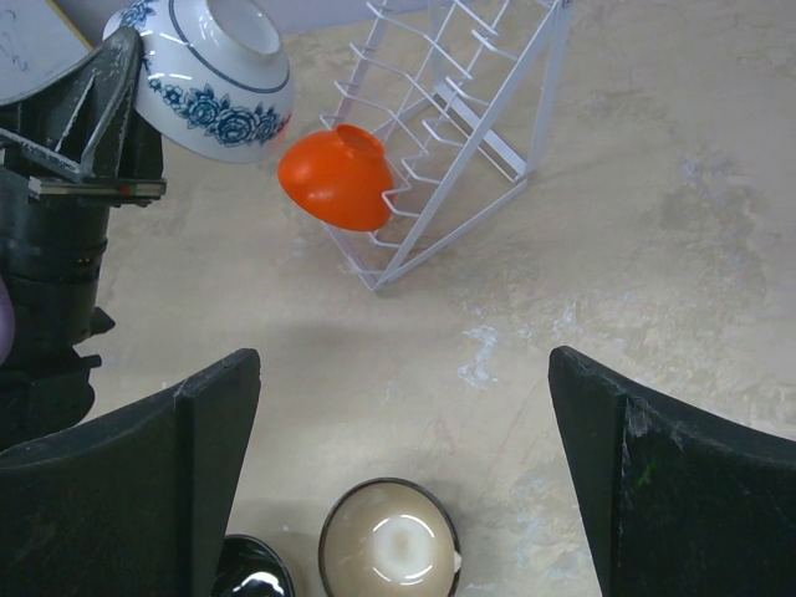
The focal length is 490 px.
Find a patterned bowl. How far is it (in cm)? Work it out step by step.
Position in the image: (217, 92)
Endpoints: (139, 81), (292, 81)
Size in pixels = 292 − 139 = 153 px
Physical size ≈ 8.8 cm
Depth = focal length × physical size ÷ size in pixels = 490 × 8.8 ÷ 153 = 28.2 cm
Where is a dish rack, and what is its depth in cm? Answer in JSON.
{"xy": [443, 96], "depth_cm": 55.4}
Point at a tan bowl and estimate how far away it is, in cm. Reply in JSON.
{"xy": [388, 535], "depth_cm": 41.9}
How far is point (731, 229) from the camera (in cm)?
43.2
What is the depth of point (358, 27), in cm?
62.4
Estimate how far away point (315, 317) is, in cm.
51.2
